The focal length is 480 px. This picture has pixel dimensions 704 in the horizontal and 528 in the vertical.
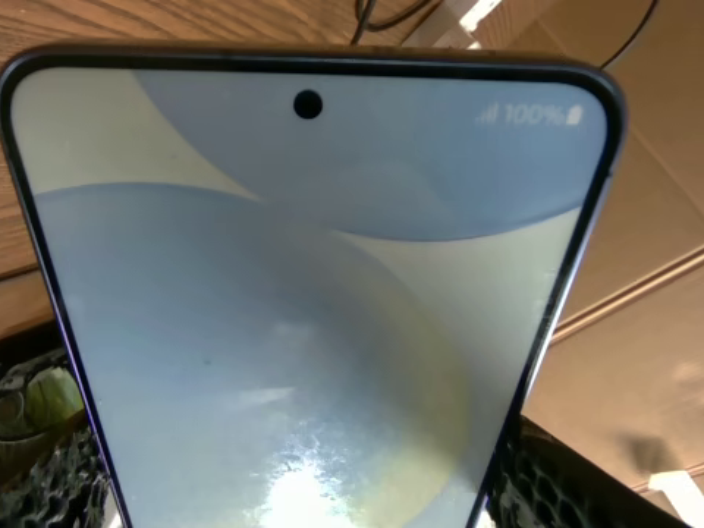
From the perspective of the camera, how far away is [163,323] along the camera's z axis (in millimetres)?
72

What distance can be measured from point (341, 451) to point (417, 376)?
2.2 cm

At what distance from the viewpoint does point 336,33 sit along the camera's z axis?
0.342m

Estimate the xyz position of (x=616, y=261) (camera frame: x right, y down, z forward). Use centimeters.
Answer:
(43.0, -0.4, 81.7)

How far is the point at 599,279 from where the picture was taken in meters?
0.834

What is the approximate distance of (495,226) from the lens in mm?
67

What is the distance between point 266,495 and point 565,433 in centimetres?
96.0

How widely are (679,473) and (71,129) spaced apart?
1.065m

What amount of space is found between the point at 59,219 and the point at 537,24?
0.867m

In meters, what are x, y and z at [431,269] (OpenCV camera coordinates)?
(0.011, 0.001, 0.070)

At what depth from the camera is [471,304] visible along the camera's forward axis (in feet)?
0.241

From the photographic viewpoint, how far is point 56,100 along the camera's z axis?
5.5 cm

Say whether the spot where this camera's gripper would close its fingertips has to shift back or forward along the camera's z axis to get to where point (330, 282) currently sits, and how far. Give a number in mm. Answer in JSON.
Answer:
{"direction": "back", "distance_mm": 24}

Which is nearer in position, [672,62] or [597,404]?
[672,62]

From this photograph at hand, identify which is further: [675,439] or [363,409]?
[675,439]

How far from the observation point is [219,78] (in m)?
0.056

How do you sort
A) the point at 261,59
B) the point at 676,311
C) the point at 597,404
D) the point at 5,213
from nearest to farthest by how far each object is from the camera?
the point at 261,59
the point at 5,213
the point at 676,311
the point at 597,404

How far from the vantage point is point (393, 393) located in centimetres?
8.1

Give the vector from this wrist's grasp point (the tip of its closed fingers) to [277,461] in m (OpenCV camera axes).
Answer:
(-0.004, 0.003, -0.007)

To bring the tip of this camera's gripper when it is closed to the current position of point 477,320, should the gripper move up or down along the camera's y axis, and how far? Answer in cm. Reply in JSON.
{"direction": "up", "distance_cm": 2.5}

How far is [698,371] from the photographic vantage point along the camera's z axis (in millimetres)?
817

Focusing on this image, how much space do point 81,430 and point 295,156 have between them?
60 millimetres

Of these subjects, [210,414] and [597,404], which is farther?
[597,404]

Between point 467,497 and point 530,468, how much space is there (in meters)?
0.017

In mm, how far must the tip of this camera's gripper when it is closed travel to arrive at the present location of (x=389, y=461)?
18

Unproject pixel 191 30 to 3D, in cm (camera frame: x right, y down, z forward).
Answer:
(-8.1, -11.7, 23.2)

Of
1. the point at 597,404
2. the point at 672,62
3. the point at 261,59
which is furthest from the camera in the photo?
the point at 597,404
